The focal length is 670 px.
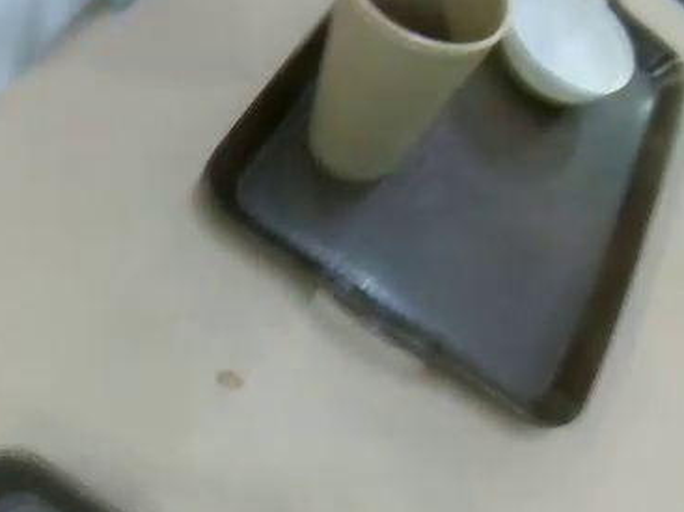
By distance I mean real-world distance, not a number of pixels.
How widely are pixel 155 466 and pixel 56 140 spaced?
0.21 meters

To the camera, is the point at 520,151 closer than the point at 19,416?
No

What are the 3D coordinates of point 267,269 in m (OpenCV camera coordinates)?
(-0.046, 0.008, 0.415)

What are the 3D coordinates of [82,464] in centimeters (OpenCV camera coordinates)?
(-14.5, 11.5, 34.5)

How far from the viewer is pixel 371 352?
0.42 metres

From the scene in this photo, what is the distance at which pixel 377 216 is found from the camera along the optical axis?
17.36 inches

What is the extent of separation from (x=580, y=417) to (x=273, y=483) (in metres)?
0.22

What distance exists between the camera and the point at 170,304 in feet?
1.28

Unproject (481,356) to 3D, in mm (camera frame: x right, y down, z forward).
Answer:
(93, 64, 434)

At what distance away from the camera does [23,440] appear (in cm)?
33.9

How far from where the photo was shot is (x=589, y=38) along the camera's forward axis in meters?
0.49

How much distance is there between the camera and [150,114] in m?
0.42

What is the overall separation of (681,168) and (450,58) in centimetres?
35.3

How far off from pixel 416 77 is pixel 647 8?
43.1cm

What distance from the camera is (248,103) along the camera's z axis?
447 millimetres

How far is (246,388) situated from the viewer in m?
0.39

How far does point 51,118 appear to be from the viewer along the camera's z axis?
0.41 m

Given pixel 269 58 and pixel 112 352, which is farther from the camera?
pixel 269 58

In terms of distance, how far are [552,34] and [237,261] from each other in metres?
0.30

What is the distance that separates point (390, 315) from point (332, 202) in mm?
82

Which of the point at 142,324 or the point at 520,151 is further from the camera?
the point at 520,151
